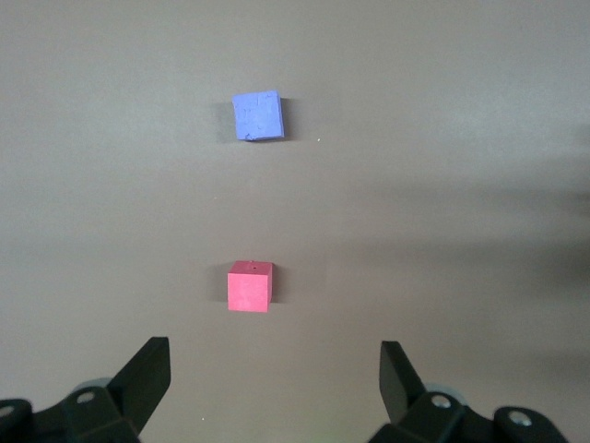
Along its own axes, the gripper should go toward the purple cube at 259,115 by 4.2 cm to the left and 18.1 cm up.
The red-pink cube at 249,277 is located 36.6 cm from the end effector's fingertips.
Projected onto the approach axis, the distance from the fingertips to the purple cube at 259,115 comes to 33.1 cm.
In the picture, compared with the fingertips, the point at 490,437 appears lower.
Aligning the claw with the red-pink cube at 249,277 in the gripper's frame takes 6.2 cm to the left and 4.5 cm down.
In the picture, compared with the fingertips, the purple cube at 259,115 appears higher.
